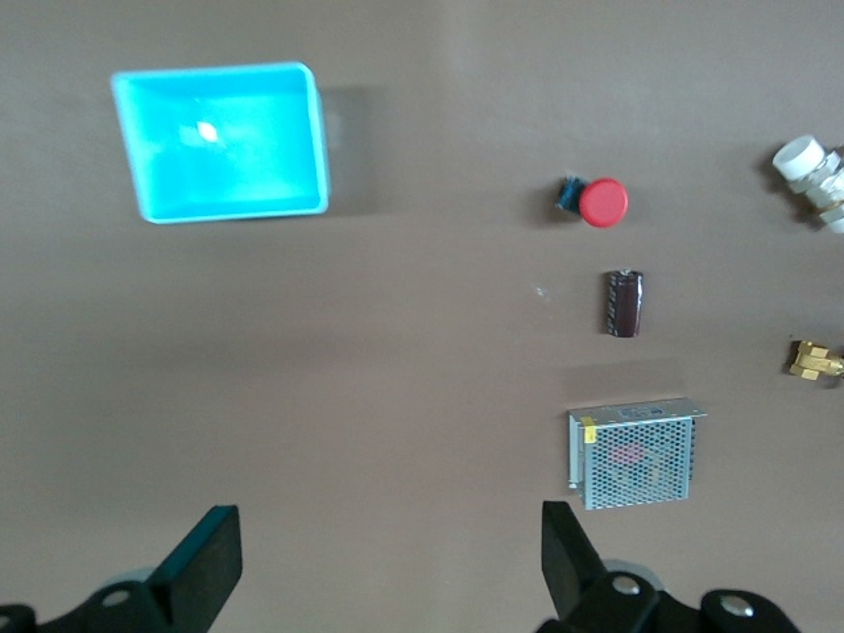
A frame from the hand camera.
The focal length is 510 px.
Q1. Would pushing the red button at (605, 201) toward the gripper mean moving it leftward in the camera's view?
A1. Yes

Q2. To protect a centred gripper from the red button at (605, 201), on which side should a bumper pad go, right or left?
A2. Right

